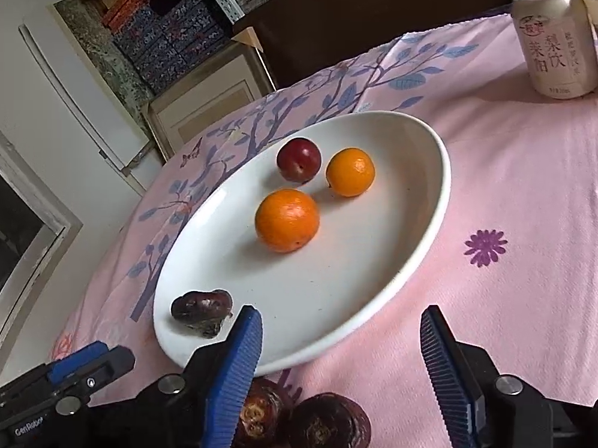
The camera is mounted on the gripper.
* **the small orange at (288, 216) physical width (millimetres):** 46
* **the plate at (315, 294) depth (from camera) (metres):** 0.237
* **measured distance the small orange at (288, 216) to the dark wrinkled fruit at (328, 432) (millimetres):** 147
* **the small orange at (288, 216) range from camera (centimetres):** 25.3
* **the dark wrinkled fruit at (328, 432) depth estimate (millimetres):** 150
